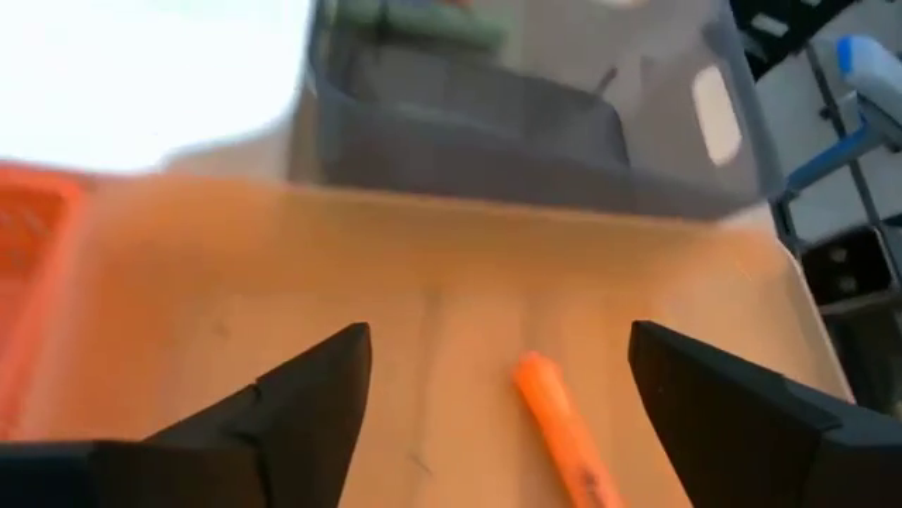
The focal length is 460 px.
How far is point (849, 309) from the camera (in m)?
0.247
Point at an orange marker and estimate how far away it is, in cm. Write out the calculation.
Pixel: (565, 432)
Edges: (544, 445), (586, 424)
Span in pixels = sqrt((586 - 544)^2 + (445 - 424)^2) = 47 px
Physical span: about 1.9 cm
Depth = focal length * physical span / span in pixels = 460 * 1.9 / 47 = 18.6 cm
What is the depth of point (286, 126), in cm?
21.8
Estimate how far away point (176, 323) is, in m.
0.172
